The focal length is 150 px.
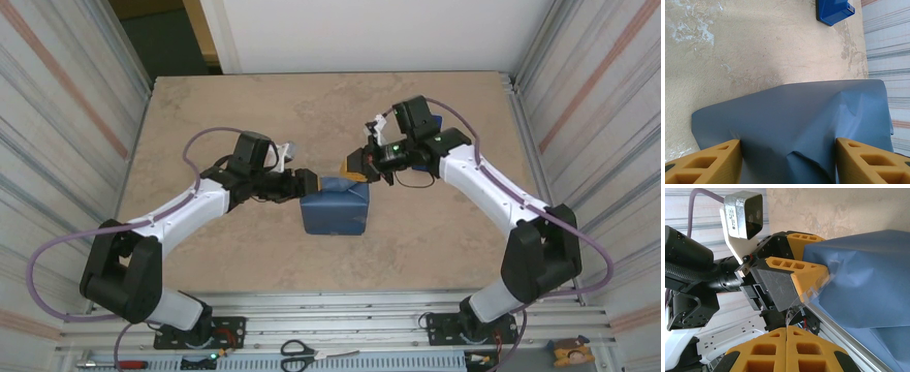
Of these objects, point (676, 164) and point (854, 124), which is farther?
point (854, 124)

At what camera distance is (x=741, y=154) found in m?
0.09

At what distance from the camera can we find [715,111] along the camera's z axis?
0.458 ft

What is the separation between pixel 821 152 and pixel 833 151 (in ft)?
0.05

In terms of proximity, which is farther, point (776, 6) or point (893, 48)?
point (893, 48)

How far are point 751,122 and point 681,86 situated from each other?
11.4 centimetres

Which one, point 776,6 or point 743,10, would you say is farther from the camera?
point 776,6

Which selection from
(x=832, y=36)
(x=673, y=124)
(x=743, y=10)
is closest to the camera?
(x=673, y=124)

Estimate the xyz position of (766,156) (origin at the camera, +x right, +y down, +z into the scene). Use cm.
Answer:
(-1.0, 3.3, 7.5)

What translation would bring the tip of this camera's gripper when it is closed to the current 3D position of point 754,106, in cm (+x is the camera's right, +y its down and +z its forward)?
(-2.8, -2.1, 3.4)

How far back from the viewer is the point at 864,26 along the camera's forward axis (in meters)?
0.62

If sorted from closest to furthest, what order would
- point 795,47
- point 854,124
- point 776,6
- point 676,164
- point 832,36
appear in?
point 676,164 < point 854,124 < point 776,6 < point 795,47 < point 832,36

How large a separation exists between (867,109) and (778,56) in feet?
0.58

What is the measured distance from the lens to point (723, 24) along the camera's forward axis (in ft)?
0.63

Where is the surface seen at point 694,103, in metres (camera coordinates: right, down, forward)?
(-0.104, 0.014, 0.168)

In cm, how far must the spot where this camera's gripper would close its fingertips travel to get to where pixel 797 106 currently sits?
2.8

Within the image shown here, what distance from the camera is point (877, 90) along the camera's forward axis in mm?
128

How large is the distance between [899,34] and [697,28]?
2.169 feet

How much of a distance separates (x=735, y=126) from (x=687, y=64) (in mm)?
112

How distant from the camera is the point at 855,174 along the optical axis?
0.214ft

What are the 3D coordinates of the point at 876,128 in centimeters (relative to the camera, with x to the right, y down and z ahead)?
(7.4, 3.1, 12.1)

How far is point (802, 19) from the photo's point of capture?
0.996 ft

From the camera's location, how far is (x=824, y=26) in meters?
0.36

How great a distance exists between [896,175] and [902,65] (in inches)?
26.18

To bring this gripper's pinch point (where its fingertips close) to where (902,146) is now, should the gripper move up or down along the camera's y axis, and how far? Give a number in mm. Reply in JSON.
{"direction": "down", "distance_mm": 209}

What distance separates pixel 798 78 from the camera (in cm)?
29.2

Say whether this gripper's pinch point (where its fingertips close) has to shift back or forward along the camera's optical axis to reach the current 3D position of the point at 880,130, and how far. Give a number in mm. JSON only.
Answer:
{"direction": "forward", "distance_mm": 30}
